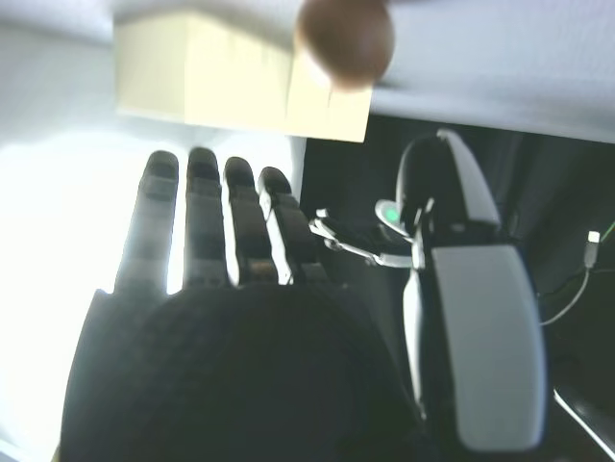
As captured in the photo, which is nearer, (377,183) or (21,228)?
(21,228)

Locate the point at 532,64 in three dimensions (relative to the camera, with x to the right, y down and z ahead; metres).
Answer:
(0.151, -0.124, 0.195)

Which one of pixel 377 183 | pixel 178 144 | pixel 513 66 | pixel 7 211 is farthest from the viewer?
pixel 377 183

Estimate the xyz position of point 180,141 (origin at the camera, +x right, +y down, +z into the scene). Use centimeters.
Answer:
(-21.8, -18.1, 51.1)

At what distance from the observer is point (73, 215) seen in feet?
1.336

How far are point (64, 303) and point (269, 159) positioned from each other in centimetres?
49.0

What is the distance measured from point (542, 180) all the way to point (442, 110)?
1.095 feet

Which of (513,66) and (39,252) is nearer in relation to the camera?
(513,66)

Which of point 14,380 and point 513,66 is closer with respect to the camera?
point 513,66

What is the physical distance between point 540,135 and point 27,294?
973 mm

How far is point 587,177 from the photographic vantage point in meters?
0.621

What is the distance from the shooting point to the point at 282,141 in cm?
74.1

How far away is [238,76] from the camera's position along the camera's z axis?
0.805ft

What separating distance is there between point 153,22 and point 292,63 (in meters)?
0.123

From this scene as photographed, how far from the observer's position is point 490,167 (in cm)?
72.8

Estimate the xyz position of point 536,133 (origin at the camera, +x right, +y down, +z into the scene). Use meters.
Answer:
(0.501, -0.252, 0.648)

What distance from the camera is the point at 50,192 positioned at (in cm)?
37.5

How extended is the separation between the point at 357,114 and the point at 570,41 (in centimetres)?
28.4

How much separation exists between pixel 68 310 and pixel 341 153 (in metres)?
0.713

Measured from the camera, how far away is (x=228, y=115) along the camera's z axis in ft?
0.824

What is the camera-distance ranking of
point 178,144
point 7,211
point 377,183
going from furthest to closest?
point 377,183
point 178,144
point 7,211

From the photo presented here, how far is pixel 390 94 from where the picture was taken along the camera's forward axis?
1.495 feet

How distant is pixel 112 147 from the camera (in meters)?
0.423
